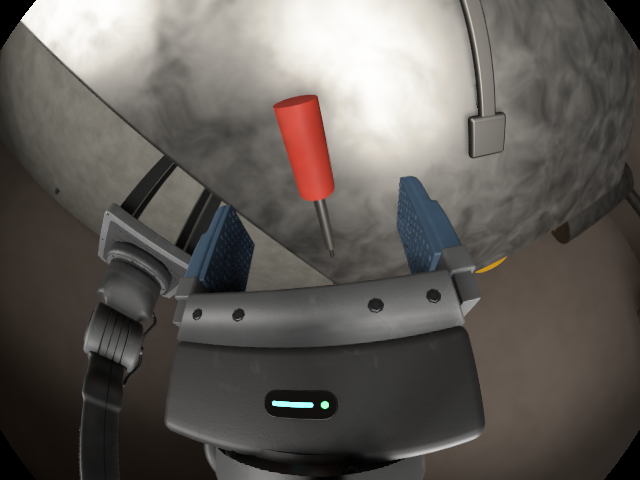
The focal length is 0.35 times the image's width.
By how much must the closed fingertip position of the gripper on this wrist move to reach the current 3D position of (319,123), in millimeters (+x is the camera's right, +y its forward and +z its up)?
(1, 27, 75)

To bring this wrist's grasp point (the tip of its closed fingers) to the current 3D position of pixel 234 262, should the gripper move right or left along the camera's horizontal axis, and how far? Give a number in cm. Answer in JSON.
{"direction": "left", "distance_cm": 4.6}

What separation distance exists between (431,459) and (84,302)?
3321 mm

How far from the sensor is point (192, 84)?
142 millimetres

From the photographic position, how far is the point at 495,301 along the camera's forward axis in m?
1.460

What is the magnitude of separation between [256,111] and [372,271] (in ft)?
0.952

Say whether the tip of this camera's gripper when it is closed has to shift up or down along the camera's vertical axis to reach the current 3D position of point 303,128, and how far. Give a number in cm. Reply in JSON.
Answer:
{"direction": "up", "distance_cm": 6.8}

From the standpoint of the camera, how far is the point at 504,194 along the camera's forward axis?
0.233 m

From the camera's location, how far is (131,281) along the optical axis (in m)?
0.248

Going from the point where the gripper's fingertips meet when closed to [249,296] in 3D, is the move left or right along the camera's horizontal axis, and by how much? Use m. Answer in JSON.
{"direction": "left", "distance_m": 0.022}

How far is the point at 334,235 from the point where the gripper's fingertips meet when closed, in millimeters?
165

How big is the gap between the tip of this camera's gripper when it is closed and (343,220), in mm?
146

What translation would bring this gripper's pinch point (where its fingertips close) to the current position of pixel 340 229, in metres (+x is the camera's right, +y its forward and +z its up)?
(0.027, 0.155, -0.002)

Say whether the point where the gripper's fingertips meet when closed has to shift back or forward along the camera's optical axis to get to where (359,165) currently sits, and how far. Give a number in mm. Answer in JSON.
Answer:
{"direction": "forward", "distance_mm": 85}

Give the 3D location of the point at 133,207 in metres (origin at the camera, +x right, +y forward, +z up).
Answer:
(-0.292, 0.263, 0.051)

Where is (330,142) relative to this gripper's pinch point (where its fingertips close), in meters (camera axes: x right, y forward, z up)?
(0.011, 0.066, 0.076)

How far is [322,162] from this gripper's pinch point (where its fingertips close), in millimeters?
70

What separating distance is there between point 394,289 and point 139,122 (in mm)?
268

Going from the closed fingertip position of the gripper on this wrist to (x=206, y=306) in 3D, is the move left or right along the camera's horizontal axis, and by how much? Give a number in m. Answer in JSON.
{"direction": "left", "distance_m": 0.039}

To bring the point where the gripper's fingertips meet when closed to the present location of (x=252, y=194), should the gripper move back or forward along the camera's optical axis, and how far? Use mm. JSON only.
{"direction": "forward", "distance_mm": 110}
